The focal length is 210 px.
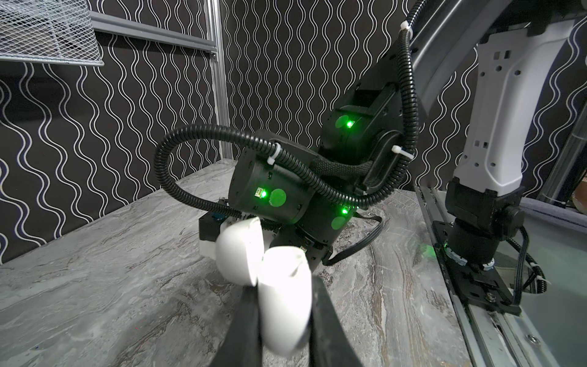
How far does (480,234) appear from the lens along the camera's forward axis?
1.083 ft

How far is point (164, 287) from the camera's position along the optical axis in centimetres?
32.0

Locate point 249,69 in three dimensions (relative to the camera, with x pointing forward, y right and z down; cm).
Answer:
(75.9, -14.3, -35.1)

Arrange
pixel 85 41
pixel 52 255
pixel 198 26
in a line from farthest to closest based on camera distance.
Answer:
1. pixel 198 26
2. pixel 52 255
3. pixel 85 41

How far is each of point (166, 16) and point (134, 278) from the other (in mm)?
661

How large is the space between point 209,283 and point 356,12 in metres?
0.695

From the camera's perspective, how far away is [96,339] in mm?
254

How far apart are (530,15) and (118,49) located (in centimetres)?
75.1

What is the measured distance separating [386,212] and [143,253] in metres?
0.537

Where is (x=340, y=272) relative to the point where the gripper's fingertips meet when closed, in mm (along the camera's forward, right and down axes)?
(256, 89, 110)

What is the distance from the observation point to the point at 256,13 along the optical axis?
682 mm

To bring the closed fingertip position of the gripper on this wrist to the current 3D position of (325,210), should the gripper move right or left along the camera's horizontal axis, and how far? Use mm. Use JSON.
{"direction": "right", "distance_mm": 35}

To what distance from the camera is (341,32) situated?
59.4cm

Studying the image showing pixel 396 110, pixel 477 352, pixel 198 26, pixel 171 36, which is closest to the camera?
pixel 396 110

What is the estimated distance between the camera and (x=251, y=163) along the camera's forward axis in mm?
164

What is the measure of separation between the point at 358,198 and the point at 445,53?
0.464ft

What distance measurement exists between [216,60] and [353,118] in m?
0.760

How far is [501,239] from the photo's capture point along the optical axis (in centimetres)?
31.0

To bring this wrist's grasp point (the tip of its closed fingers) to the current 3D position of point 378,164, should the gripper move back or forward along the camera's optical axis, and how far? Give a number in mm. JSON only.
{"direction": "forward", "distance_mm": 74}

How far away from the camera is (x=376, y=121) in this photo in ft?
0.555

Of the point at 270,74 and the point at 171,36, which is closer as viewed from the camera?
the point at 171,36

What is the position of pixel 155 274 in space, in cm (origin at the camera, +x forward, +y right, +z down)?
(34.2, -22.2, 16.0)

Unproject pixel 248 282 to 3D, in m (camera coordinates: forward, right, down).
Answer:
(0.076, -0.015, 0.038)

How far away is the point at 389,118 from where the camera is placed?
0.170 meters

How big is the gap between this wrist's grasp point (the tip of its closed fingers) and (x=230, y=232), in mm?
38

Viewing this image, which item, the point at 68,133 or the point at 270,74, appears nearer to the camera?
the point at 68,133

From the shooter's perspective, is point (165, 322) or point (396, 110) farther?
point (165, 322)
